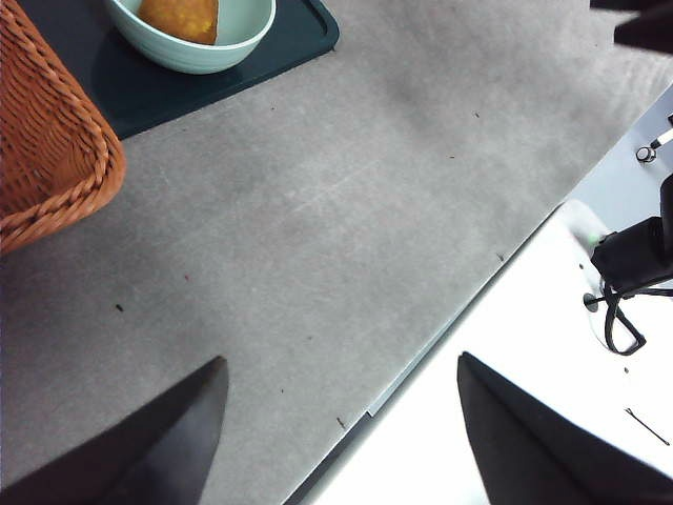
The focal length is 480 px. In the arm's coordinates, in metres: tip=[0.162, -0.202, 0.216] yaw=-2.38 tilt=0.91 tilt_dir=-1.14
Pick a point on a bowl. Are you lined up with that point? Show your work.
Bowl: at (244, 20)
Where the gripper would land if lowered straight down: (219, 446)
Gap right in the image ≈ -0.024 m (measured parallel to the ground, though from here the point appears right of the landing spot)
Gap up in the image ≈ 0.304 m
Image right, in the arm's axes = (cos(yaw), sin(yaw)) = (cos(-2.38), sin(-2.38)) = (-0.724, -0.690)
Image up, in the arm's axes = (-sin(yaw), cos(yaw)) = (0.690, -0.724)
Move = gap right · image right + gap up · image up = -0.024 · (-0.724, -0.690) + 0.304 · (0.690, -0.724) = (0.227, -0.204) m
New position = tip + move = (0.162, -0.202) + (0.227, -0.204) = (0.389, -0.406) m
Length of the move = √(0.227² + (-0.204)²) = 0.305 m
Lined up (within 0.02 m)? 0.305 ≥ 0.02, so no
